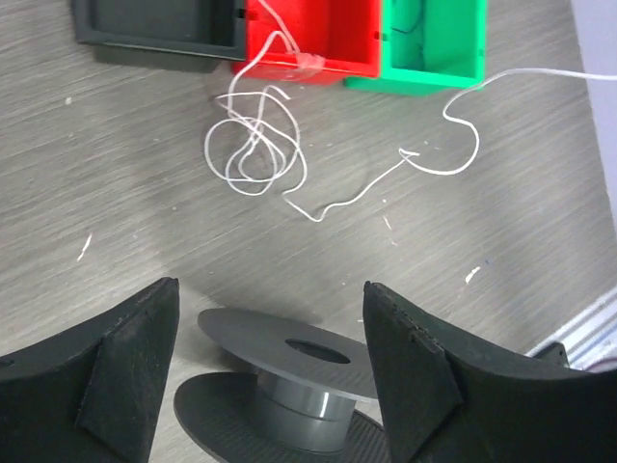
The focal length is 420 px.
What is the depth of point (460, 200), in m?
0.511
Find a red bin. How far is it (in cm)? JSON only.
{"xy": [335, 26], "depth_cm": 41.2}
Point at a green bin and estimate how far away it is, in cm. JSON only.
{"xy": [434, 29], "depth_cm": 45.2}
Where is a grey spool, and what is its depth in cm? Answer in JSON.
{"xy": [275, 415], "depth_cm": 29.3}
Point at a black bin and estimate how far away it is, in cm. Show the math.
Pixel: (181, 47)
Endpoints: (75, 36), (245, 36)
Span in pixels = 245 - 75 = 170 px
Real span ≈ 11.8 cm
Depth = focal length * real span / span in pixels = 420 * 11.8 / 170 = 29.2 cm
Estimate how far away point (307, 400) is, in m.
0.285
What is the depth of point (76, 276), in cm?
35.9
